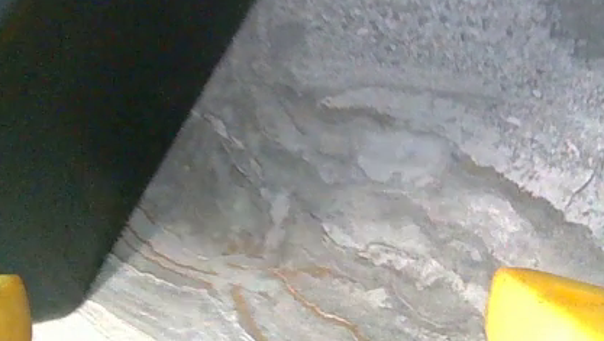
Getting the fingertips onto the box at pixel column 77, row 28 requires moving 1.5 inches left, 1.2 inches up and 1.9 inches forward.
